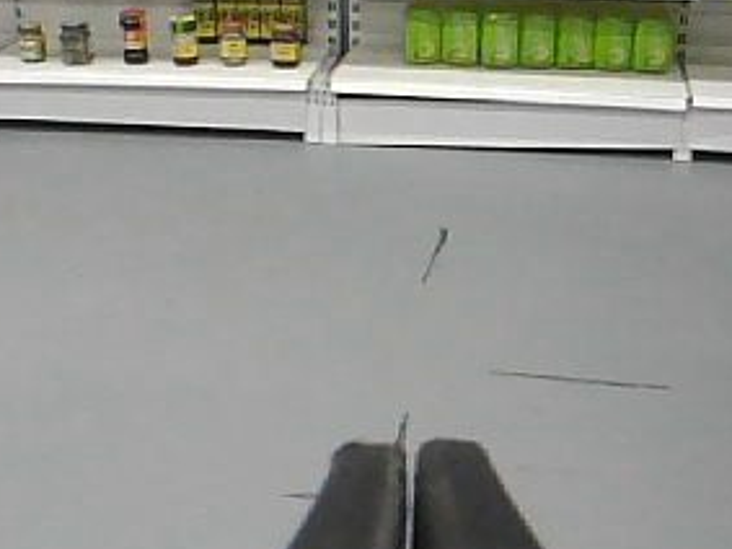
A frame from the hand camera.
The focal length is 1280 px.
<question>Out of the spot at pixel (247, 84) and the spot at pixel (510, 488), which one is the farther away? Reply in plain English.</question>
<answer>Out of the spot at pixel (247, 84) and the spot at pixel (510, 488), the one further from the camera is the spot at pixel (247, 84).</answer>
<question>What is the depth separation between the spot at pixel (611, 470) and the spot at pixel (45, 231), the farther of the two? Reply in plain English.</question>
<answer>With the spot at pixel (611, 470) set to zero depth, the spot at pixel (45, 231) sits at 2.7 feet.</answer>
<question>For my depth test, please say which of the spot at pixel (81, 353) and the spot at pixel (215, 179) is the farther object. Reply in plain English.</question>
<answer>In terms of distance to the camera, between the spot at pixel (81, 353) and the spot at pixel (215, 179) the larger belongs to the spot at pixel (215, 179).</answer>
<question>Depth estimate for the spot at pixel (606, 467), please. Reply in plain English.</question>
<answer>The camera sees the spot at pixel (606, 467) at a depth of 6.1 feet.</answer>
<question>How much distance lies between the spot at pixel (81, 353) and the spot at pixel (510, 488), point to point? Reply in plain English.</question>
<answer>The distance separating the spot at pixel (81, 353) and the spot at pixel (510, 488) is roughly 2.6 feet.</answer>
